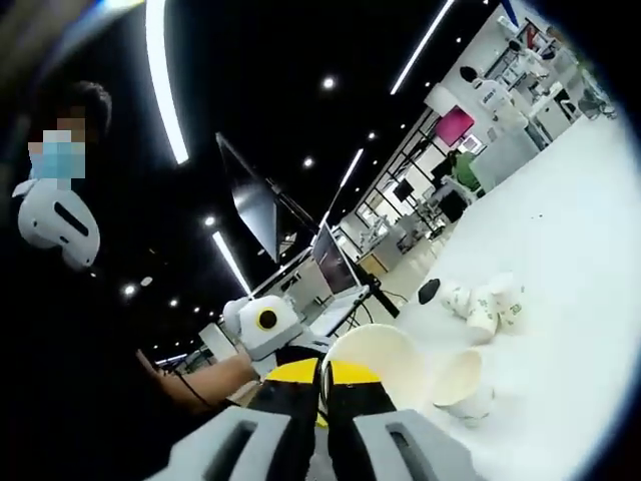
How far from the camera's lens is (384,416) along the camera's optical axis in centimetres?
5.2

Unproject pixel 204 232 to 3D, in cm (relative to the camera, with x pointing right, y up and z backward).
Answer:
(-185.6, 40.4, -301.2)

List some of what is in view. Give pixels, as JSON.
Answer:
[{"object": "top cup", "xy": [376, 363]}]

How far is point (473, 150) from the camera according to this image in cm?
208.4

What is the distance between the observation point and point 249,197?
0.720m

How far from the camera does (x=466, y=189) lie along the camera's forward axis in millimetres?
1756

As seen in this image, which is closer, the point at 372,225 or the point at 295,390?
the point at 295,390

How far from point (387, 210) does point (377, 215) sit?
332 mm

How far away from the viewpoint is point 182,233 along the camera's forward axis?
2639 millimetres

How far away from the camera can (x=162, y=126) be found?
1.159m

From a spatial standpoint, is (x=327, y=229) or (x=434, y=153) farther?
(x=434, y=153)

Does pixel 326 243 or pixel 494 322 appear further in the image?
pixel 326 243

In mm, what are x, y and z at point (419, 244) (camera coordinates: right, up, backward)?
(2493, 361, -4966)

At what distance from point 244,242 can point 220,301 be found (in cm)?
235.6

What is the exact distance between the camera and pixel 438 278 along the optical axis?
65.5cm

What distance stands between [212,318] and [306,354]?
21.272 ft

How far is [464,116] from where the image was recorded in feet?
6.222

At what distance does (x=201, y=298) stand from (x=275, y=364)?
520.8cm
